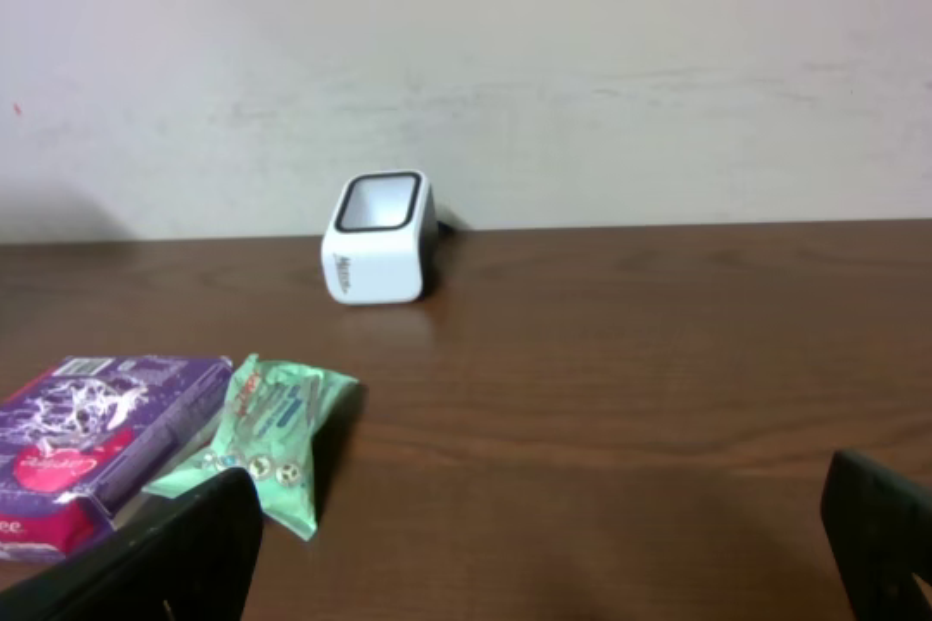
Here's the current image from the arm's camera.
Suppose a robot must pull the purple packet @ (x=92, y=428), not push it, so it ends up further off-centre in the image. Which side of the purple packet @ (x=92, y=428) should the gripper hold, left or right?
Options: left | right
left
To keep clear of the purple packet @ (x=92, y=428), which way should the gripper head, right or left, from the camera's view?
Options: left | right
right
